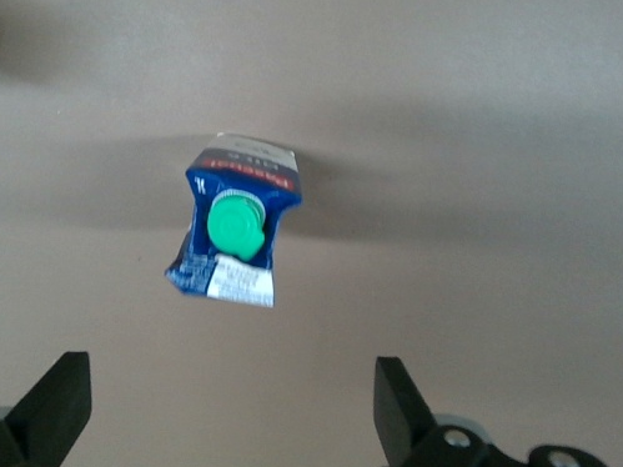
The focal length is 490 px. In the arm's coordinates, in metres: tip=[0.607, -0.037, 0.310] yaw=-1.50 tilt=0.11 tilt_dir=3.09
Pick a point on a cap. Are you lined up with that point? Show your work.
Cap: pixel (236, 219)
Where the gripper would land: (248, 268)
Offset right in the image ≈ -0.006 m
Offset up in the image ≈ 0.029 m
Image right, in the arm's axes = (cos(yaw), sin(yaw)) = (cos(-1.50), sin(-1.50)) = (0.071, -0.997)
Image up, in the arm's axes = (-sin(yaw), cos(yaw)) = (0.997, 0.071)
Move = offset right × image right + offset up × image up = -0.006 × (0.071, -0.997) + 0.029 × (0.997, 0.071) = (0.028, 0.008) m
New position = tip + move = (0.607, -0.037) + (0.028, 0.008) = (0.635, -0.029) m
Length of the move = √(0.028² + 0.008²) = 0.029 m
Lined up (within 0.02 m)? 0.029 ≥ 0.02, so no
